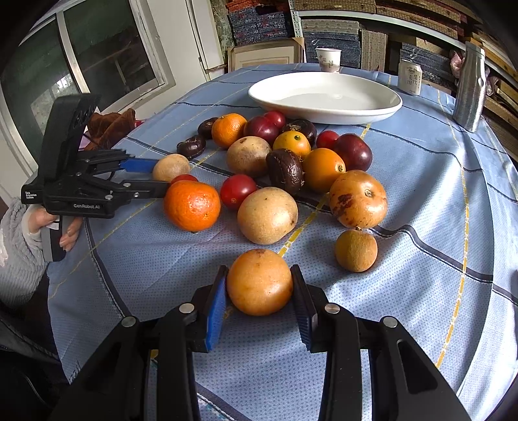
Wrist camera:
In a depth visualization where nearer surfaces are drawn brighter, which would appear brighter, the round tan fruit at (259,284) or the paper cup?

the round tan fruit

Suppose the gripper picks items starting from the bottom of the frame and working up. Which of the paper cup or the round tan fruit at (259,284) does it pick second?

the paper cup

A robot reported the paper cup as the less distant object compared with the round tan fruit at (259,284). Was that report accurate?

no

